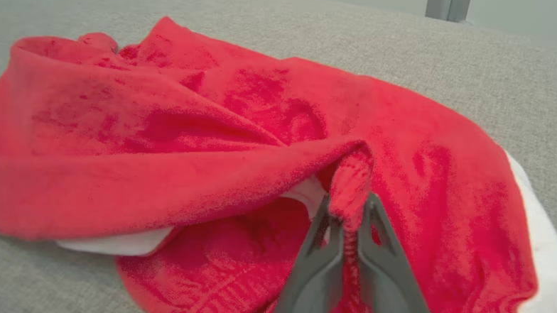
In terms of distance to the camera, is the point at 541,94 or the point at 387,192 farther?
the point at 541,94

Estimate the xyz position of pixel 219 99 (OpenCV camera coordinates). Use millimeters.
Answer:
(-25, -24, 160)

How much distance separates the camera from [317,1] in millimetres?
356

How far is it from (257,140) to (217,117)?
0.02 meters

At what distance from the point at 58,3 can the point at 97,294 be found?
0.36m

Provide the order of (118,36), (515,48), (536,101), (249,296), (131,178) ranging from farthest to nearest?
1. (118,36)
2. (515,48)
3. (536,101)
4. (131,178)
5. (249,296)

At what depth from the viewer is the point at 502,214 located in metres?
0.11

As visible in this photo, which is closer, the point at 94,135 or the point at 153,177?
the point at 153,177

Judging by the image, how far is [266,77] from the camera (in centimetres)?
16.2

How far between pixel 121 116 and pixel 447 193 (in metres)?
0.13

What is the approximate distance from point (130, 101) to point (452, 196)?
0.13 metres

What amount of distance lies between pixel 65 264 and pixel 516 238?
177 mm

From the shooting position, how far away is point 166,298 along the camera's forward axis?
122mm

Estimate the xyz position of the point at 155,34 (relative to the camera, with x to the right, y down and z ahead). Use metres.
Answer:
(-0.066, -0.066, 0.208)

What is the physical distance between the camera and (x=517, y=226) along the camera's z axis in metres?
0.10

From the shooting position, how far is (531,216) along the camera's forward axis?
4.24 inches

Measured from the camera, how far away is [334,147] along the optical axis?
0.10 m

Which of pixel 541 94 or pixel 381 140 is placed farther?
pixel 541 94

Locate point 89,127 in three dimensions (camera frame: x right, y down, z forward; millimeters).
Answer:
(-76, -11, 156)

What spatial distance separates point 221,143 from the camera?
0.14 m

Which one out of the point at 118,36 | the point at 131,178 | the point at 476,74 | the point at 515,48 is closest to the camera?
the point at 131,178

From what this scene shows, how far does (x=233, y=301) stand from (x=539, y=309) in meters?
0.09

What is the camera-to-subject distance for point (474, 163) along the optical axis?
123mm
